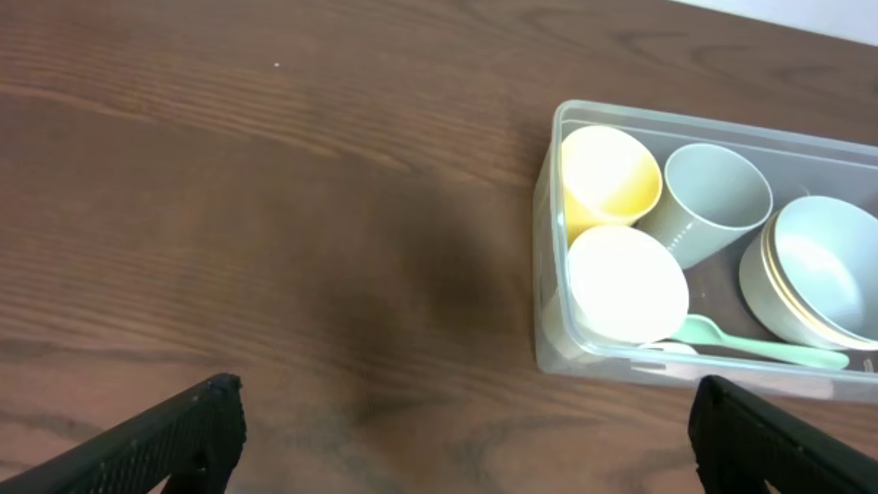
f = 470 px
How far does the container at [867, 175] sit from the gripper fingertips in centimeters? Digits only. 43.6
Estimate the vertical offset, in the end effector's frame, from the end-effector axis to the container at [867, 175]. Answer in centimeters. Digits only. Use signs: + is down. 4.9
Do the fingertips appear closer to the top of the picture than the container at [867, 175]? no
